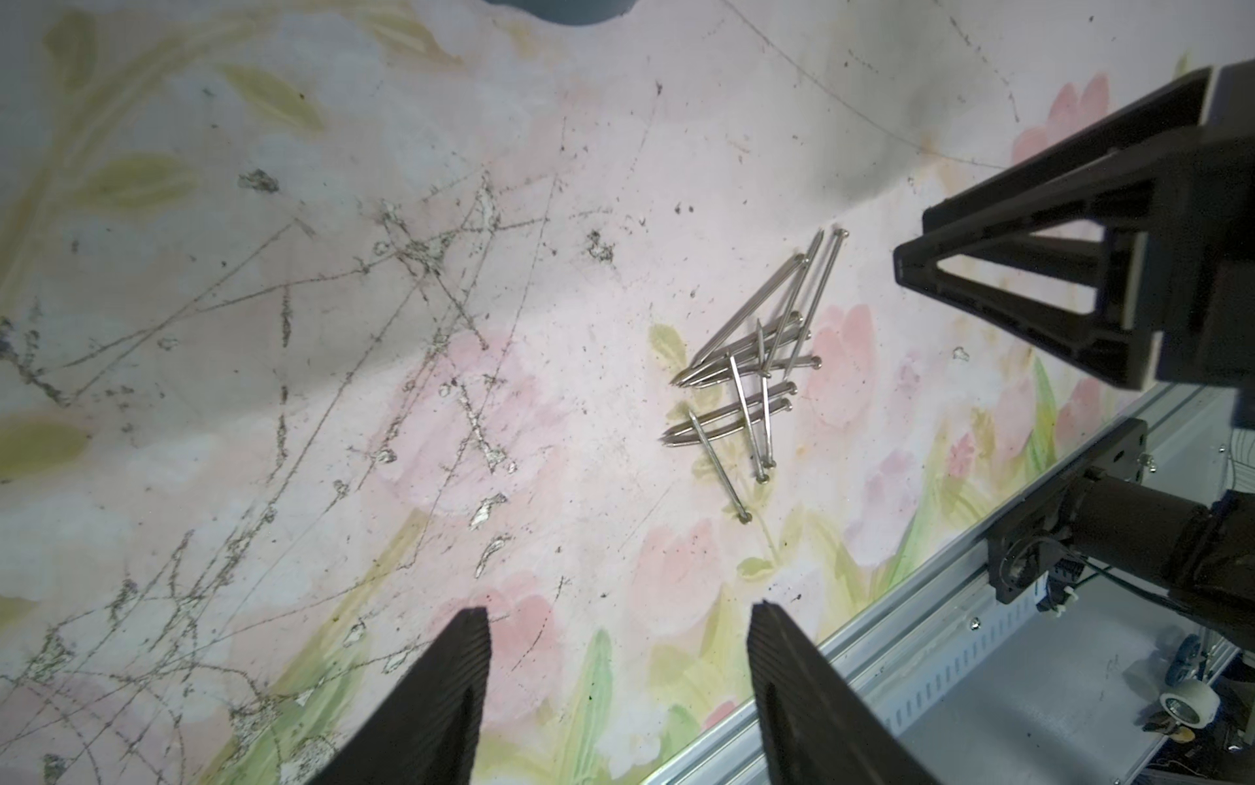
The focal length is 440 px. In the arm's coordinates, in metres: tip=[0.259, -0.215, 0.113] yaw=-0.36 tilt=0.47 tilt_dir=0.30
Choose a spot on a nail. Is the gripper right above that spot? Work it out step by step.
Nail: pixel (742, 513)
Going straight down, the gripper lands at: (530, 467)
Offset right in the image ≈ 0.111 m
Offset up in the image ≈ -0.039 m
Image right, in the arm's axes = (cos(yaw), sin(yaw)) = (cos(-0.36), sin(-0.36)) = (0.936, -0.352)
Image up, in the arm's axes = (-sin(yaw), cos(yaw)) = (0.352, 0.936)
Move = offset right × image right + offset up × image up = 0.111 × (0.936, -0.352) + (-0.039) × (0.352, 0.936) = (0.090, -0.076) m
Target = tip + move = (0.259, -0.215) + (0.090, -0.076) = (0.349, -0.291) m
Distance to move = √(0.090² + (-0.076)²) = 0.118 m
Lined up (within 0.02 m)? 0.118 ≥ 0.02, so no
